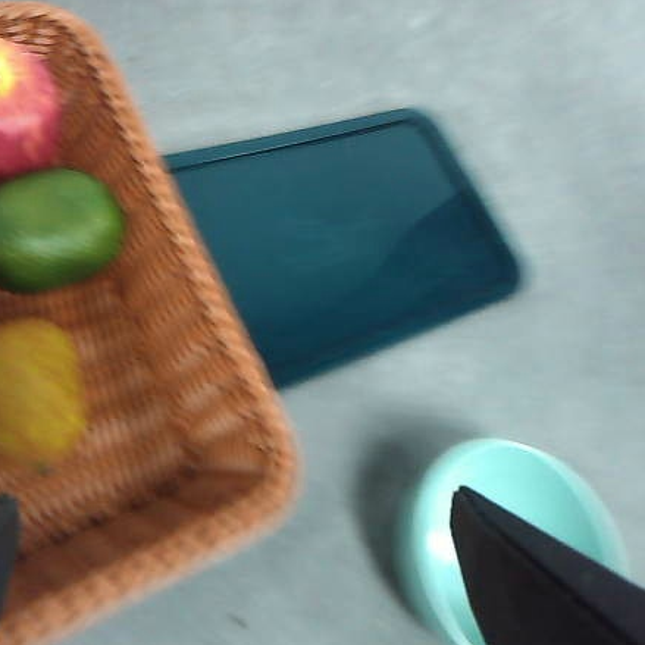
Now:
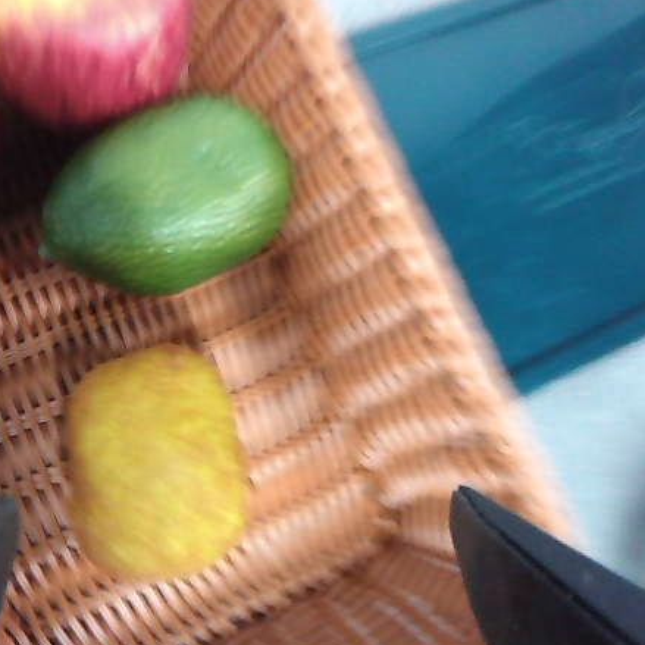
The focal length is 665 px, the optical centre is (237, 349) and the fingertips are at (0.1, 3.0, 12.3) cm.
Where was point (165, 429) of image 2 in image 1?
[33, 361]
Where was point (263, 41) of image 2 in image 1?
[107, 142]
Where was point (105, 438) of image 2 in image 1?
out of view
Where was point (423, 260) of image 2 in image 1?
[204, 273]
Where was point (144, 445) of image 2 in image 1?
[17, 369]
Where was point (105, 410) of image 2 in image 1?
out of view
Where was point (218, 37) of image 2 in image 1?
[80, 141]
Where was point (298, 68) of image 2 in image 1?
[129, 157]
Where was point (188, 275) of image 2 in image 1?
[54, 277]
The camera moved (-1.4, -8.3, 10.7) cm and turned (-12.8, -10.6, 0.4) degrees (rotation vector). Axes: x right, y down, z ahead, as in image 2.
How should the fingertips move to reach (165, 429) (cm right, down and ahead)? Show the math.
Same point in image 1: (33, 361)
Lens distortion: small
Corrected for the turn = (33, 361) rotated by (12.8, 10.6, -0.4) degrees = (159, 213)
Shift in y = 213 - 429 = -216 px
Pixels from centre = 213 - 349 = -136 px
Depth = (focal length · move down - pixels from centre · move ahead) / shift = (665 · (-8.3) - (-136) · 10.7) / (-216) = (-5519.5 - (-1455.2)) / (-216) = -4064.3 / (-216) = 18.8 cm
Right of the camera = (x - centre x) · depth / focal length = (165 - 237) · 18.8 / 665 = -2.0 cm
Down from the camera = (y - centre y) · depth / focal length = (429 - 349) · 18.8 / 665 = 2.3 cm
Offset = (right, down, depth) - fingertips = (-2.0, 2.3, 18.8) - (0.1, 3.0, 12.3) = (-2.1, -0.7, 6.5) cm
Between the fingers? no
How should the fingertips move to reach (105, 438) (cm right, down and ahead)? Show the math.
Same point in image 1: out of view, so can't triangulate
Depth by eye ≈ 19.0 cm
Right of the camera = (x - centre x) · depth / focal length = (105 - 237) · 19.0 / 665 = -3.8 cm
Down from the camera = (y - centre y) · depth / focal length = (438 - 349) · 19.0 / 665 = 2.5 cm
Offset = (right, down, depth) - fingertips = (-3.8, 2.5, 19.0) - (0.1, 3.0, 12.3) = (-3.9, -0.5, 6.7) cm
Between the fingers? no
